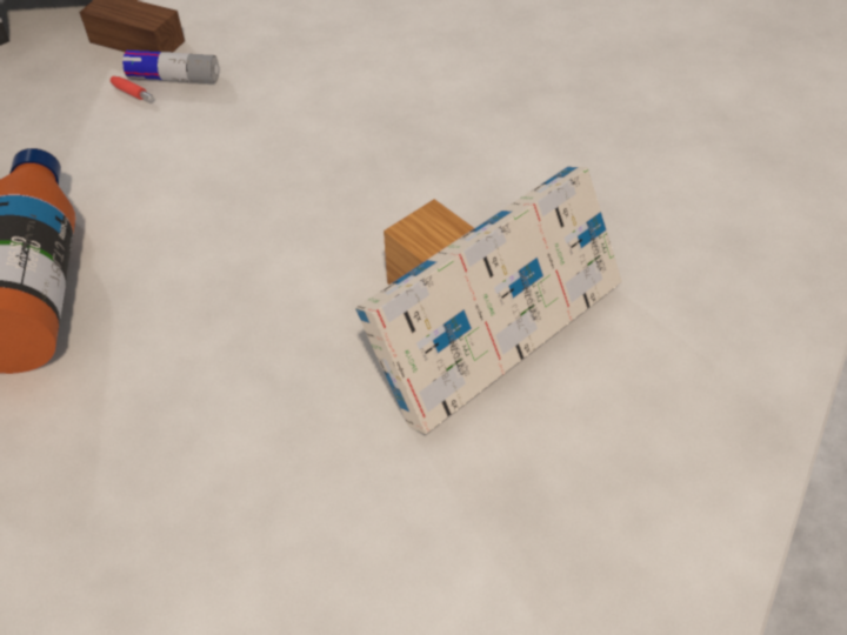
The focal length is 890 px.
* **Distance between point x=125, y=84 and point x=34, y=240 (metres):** 0.22
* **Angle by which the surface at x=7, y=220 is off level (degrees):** 8
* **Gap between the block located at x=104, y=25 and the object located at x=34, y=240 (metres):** 0.16
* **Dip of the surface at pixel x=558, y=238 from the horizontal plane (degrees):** 60
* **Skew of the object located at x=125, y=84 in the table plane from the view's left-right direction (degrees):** 36
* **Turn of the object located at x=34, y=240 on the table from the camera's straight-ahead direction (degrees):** 7
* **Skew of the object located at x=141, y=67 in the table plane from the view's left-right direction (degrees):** 7
